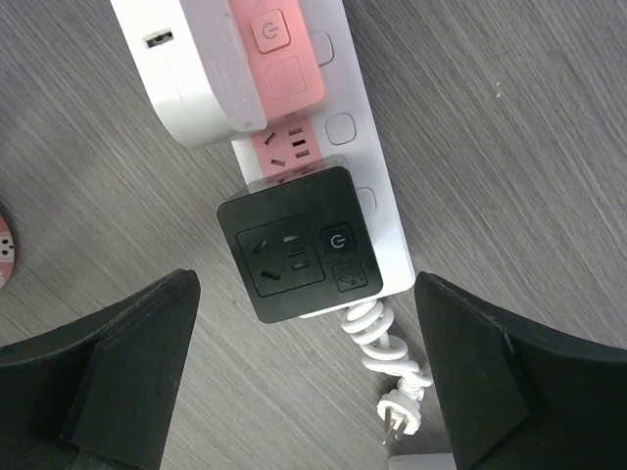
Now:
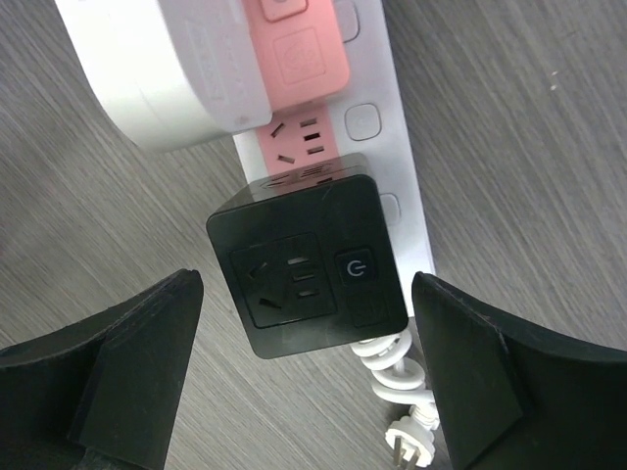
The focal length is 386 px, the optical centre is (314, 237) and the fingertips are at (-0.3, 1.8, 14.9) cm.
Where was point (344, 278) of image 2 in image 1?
[329, 250]
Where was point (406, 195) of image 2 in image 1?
[380, 188]
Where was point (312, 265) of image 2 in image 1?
[303, 241]
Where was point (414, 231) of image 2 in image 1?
[389, 219]
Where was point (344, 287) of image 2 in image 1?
[329, 258]
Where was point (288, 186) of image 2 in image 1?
[280, 180]
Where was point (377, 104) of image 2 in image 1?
[351, 113]
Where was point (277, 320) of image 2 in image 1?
[277, 289]
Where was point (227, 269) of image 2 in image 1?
[235, 249]
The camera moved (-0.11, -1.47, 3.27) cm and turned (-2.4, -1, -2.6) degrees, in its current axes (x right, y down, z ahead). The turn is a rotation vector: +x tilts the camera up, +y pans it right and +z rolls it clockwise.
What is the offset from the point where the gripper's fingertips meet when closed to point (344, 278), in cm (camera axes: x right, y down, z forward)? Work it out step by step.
Same point in image 1: (329, 250)
Lens distortion: small
Without the rotation = (329, 250) rotated by (2.4, 1, 2.6) degrees = (336, 235)
Shift in y = 235 - 278 = -43 px
Pixels from centre = 235 - 237 = -2 px
Depth = (focal length × move down - pixels from centre × move ahead) / shift = (386 × (-1.47) - (-2) × 3.27) / (-43) = (-567.42 - (-6.54)) / (-43) = -560.88 / (-43) = 13.0 cm
Right of the camera = (x - centre x) × depth / focal length = (344 - 314) × 13.0 / 386 = 1.0 cm
Down from the camera = (y - centre y) × depth / focal length = (278 - 237) × 13.0 / 386 = 1.4 cm
From the fingertips = (right, down, depth) - fingertips = (1.0, 1.4, 13.0) - (-0.3, 1.8, 14.9) = (1.3, -0.4, -1.9) cm
If I closed now, would that point be between the fingertips? maybe
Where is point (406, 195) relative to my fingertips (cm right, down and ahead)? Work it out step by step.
Same point in image 1: (380, 188)
Lens distortion: small
Without the rotation = (380, 188) rotated by (2.4, 1, 2.6) degrees = (390, 175)
Shift in y = 175 - 195 = -20 px
Pixels from centre = 175 - 237 = -62 px
Depth = (focal length × move down - pixels from centre × move ahead) / shift = (386 × (-1.47) - (-62) × 3.27) / (-20) = (-567.42 - (-202.74)) / (-20) = -364.68 / (-20) = 18.2 cm
Right of the camera = (x - centre x) × depth / focal length = (406 - 314) × 18.2 / 386 = 4.3 cm
Down from the camera = (y - centre y) × depth / focal length = (195 - 237) × 18.2 / 386 = -2.0 cm
From the fingertips = (right, down, depth) - fingertips = (4.3, -2.0, 18.2) - (-0.3, 1.8, 14.9) = (4.6, -3.8, 3.3) cm
If I closed now, would that point be between the fingertips? no
